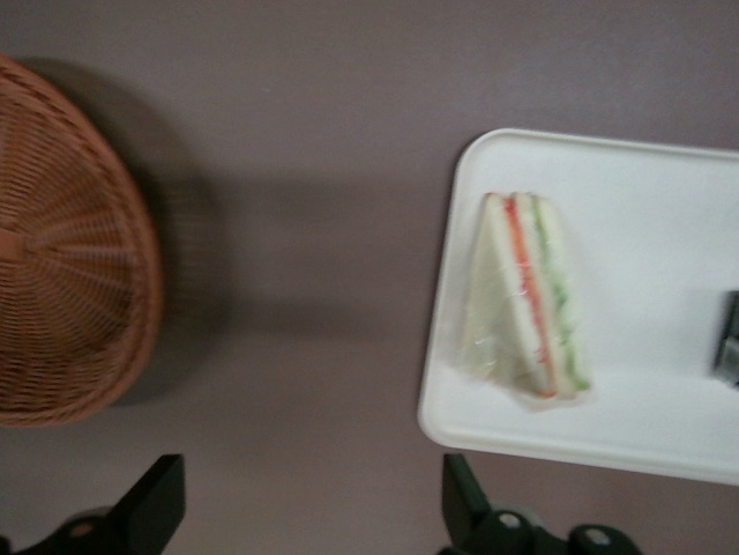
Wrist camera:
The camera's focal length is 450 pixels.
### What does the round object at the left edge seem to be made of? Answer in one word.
Wicker

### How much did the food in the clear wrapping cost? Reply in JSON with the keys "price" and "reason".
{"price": null, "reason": "The photo can't show what it cost."}

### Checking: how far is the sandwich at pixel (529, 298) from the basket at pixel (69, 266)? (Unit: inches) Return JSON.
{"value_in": 14.3}

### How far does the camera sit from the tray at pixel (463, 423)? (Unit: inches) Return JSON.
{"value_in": 15.4}

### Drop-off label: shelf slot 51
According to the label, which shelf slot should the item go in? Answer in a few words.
Shelf slot 51

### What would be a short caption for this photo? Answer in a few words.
Sandwich on a tray near a basket

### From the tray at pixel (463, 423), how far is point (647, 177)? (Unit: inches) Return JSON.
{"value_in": 9.5}

